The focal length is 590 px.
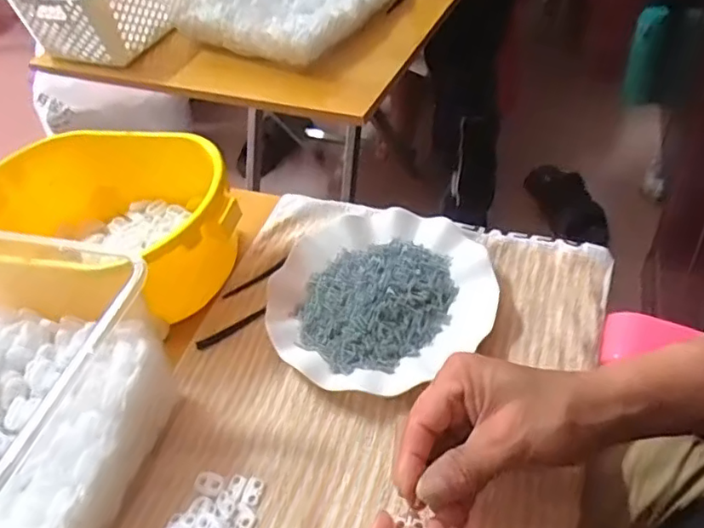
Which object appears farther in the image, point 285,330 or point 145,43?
point 145,43

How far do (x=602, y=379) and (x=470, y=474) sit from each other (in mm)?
91

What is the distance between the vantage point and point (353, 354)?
0.44 meters

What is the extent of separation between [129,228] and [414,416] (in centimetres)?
35.8

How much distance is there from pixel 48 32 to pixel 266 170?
69.0cm

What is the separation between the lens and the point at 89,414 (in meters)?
0.39

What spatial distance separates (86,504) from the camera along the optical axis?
1.165 feet

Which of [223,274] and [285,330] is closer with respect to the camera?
[285,330]

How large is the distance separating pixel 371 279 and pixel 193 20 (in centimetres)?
56.3

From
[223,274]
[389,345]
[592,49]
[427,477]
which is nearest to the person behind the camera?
[427,477]

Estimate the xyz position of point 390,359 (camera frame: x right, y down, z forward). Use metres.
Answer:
(0.029, 0.072, 0.444)

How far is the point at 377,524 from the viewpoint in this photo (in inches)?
12.85

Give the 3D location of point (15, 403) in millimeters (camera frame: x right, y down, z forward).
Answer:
(-235, 97, 412)

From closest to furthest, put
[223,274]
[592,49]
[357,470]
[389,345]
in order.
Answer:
[357,470], [389,345], [223,274], [592,49]

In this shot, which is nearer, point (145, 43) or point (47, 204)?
point (47, 204)

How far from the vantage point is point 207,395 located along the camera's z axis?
0.46m

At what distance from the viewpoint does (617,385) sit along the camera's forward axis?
0.33 m

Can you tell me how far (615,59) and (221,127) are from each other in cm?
101.8

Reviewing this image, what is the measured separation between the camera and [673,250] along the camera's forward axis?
2.732ft

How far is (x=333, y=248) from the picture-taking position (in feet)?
1.73

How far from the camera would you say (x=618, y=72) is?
1.53 meters

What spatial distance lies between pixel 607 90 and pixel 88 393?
5.119 feet

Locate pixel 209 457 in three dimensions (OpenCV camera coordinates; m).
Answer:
(-0.101, 0.138, 0.419)
